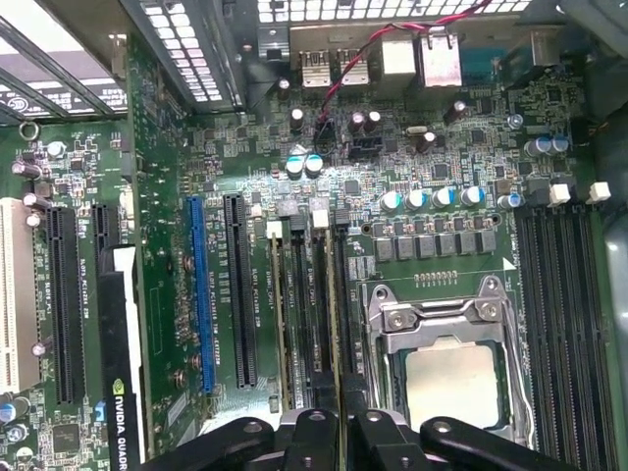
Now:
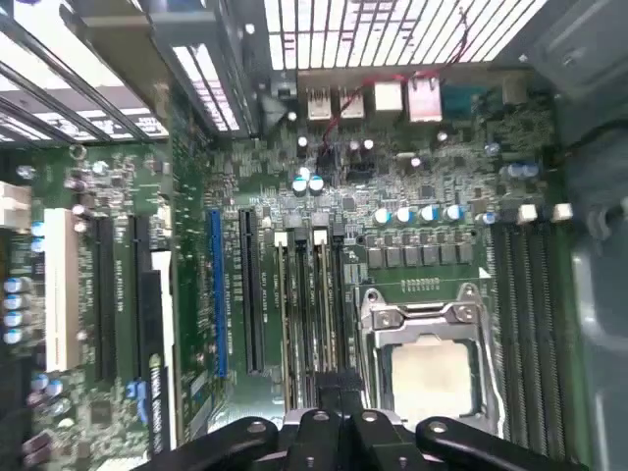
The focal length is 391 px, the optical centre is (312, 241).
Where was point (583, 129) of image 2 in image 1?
[624, 94]
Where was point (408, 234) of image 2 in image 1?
[421, 220]
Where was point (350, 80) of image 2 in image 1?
[353, 37]
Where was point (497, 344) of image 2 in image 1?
[525, 345]
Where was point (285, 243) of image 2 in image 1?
[279, 234]
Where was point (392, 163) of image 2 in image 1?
[400, 139]
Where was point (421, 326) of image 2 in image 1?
[438, 326]
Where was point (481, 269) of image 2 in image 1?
[505, 259]
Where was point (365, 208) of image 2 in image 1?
[371, 192]
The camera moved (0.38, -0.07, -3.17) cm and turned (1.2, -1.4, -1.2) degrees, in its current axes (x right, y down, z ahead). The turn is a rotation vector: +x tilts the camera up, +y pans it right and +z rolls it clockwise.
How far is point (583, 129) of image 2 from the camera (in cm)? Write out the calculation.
Same point in image 1: (624, 94)
Lens distortion: small
Without the rotation = (624, 94) rotated by (-1.2, 1.4, 1.2) degrees = (640, 107)
Shift in x = 640 - 583 = 57 px
Pixels from centre = 640 - 312 = 328 px
Depth = (focal length * move right - pixels from centre * move ahead) / shift = (391 * 0.38 - 328 * (-3.17)) / 57 = (148.58 - (-1039.76)) / 57 = 1188.34 / 57 = 20.8 cm
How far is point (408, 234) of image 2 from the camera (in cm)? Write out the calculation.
Same point in image 1: (421, 220)
Lens distortion: small
Without the rotation = (421, 220) rotated by (-1.2, 1.4, 1.2) degrees = (432, 230)
Shift in x = 432 - 408 = 24 px
Pixels from centre = 432 - 312 = 120 px
Depth = (focal length * move right - pixels from centre * move ahead) / shift = (391 * 0.38 - 120 * (-3.17)) / 24 = (148.58 - (-380.4)) / 24 = 528.98 / 24 = 22.0 cm
